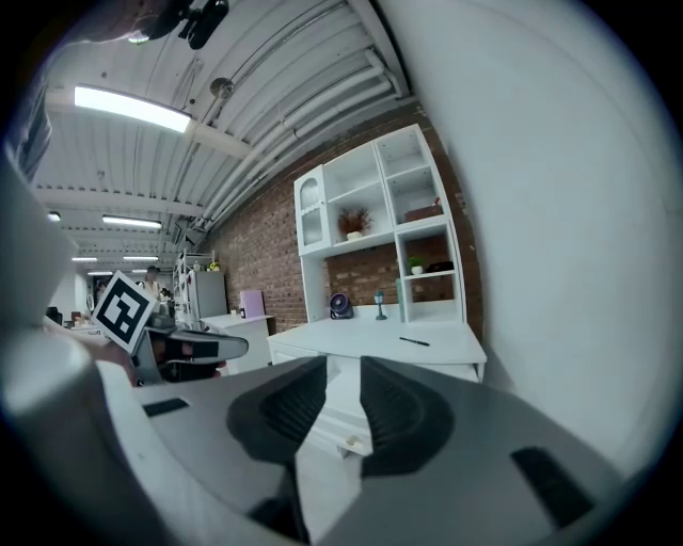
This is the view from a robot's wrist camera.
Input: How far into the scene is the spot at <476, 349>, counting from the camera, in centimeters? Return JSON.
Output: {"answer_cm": 39.9}
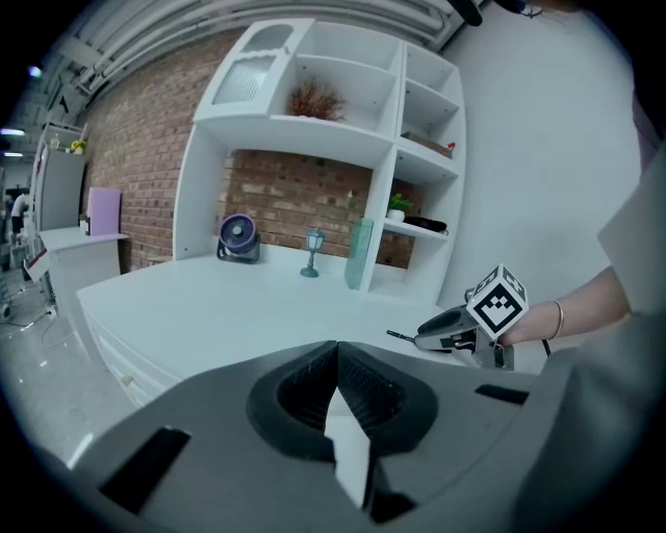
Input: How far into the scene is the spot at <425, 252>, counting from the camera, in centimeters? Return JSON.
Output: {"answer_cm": 61.3}
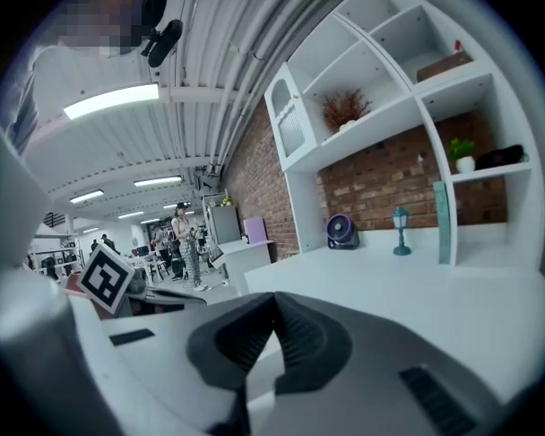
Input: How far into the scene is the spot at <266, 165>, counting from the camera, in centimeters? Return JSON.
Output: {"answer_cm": 157.5}
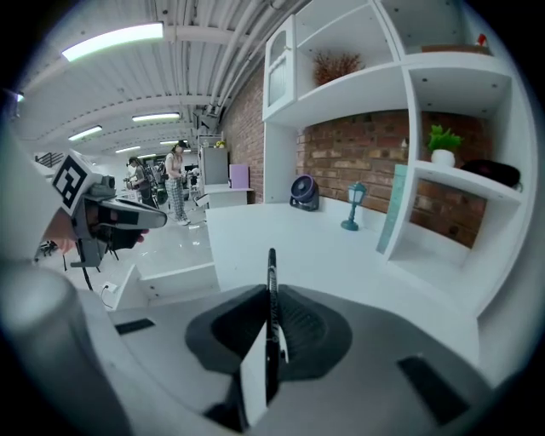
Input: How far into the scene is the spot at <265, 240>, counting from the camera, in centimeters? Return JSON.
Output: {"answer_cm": 37.9}
